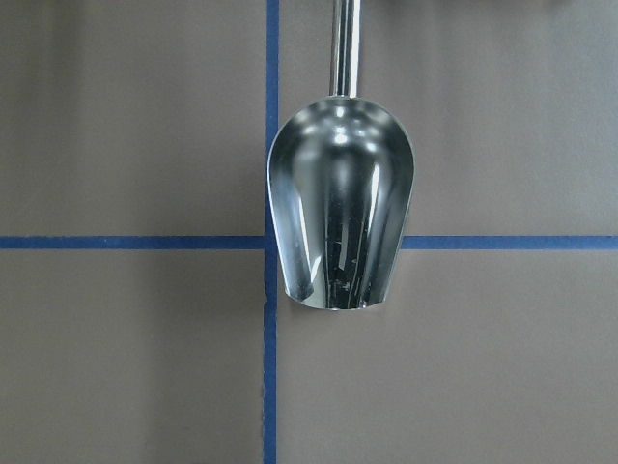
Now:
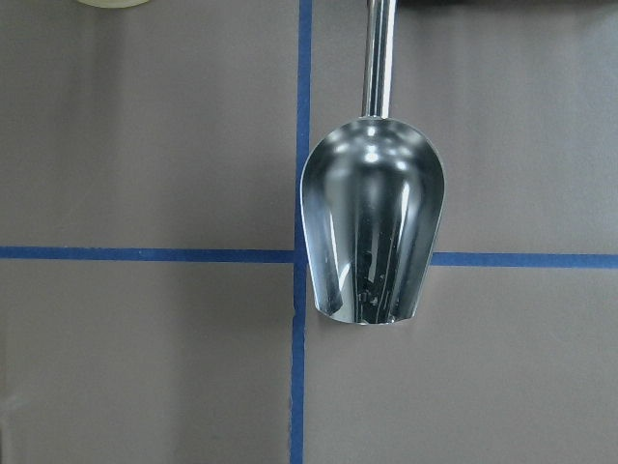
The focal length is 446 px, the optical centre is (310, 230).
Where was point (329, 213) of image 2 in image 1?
[298, 197]
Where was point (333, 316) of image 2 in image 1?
[304, 302]
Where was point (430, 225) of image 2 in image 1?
[400, 207]
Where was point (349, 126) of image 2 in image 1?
[316, 105]
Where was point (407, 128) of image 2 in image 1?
[375, 107]
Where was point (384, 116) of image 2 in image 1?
[352, 95]
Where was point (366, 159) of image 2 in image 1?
[335, 140]
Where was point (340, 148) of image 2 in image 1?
[308, 129]
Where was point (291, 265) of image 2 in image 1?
[261, 251]
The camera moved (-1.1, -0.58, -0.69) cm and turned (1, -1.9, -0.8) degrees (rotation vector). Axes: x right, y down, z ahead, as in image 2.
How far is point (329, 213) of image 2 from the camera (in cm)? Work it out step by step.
Same point in image 1: (298, 197)
Lens distortion: small
Without the rotation = (298, 197) rotated by (-1, 1.9, 0.8) degrees = (313, 205)
Shift in x = 313 − 329 = -16 px
Pixels from centre = 313 − 310 = 3 px
Depth = (focal length × move right − pixels from centre × move ahead) ÷ shift = (446 × (-1.1) − 3 × (-0.69)) ÷ (-16) = (-490.6 − (-2.07)) ÷ (-16) = -488.53 ÷ (-16) = 30.5 cm
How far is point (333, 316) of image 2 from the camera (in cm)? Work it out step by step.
Same point in image 1: (304, 302)
Lens distortion: small
Without the rotation = (304, 302) rotated by (-1, 1.9, 0.8) degrees = (318, 310)
Shift in x = 318 − 333 = -15 px
Pixels from centre = 318 − 310 = 8 px
Depth = (focal length × move right − pixels from centre × move ahead) ÷ shift = (446 × (-1.1) − 8 × (-0.69)) ÷ (-15) = (-490.6 − (-5.52)) ÷ (-15) = -485.08 ÷ (-15) = 32.3 cm
